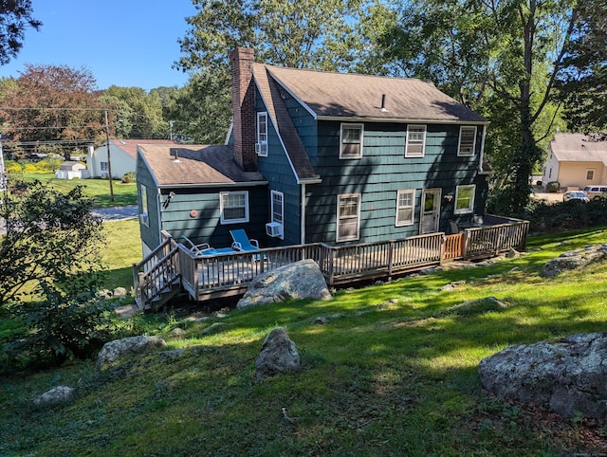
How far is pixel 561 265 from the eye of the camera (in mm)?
10523

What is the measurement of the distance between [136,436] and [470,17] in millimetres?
23384

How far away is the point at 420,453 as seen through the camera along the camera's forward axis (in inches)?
151

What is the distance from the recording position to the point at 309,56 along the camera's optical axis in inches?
1187

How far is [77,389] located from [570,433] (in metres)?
7.23

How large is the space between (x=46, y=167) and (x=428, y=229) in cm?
5269

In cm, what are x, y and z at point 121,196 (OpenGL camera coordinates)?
(-1796, 314, -4081)

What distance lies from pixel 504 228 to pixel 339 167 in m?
6.93

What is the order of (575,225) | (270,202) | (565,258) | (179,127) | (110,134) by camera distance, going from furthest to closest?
(110,134) > (179,127) > (575,225) > (270,202) > (565,258)

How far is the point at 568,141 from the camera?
48.4 metres

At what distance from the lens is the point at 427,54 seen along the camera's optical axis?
24312 millimetres

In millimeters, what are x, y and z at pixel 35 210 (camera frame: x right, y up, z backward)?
(-5930, 409, -9133)

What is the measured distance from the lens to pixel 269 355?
5.95 meters

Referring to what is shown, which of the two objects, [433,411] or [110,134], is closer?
[433,411]

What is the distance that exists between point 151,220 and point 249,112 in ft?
18.7

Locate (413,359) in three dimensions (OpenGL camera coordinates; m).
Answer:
(1.55, -1.84, -5.78)

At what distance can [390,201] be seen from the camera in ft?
51.6

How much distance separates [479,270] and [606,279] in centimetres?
513

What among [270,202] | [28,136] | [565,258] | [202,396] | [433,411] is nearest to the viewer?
[433,411]

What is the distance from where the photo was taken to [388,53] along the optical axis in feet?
80.1

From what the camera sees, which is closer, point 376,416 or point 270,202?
point 376,416

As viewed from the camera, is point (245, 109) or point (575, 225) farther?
point (575, 225)

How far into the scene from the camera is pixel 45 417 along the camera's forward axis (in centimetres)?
626
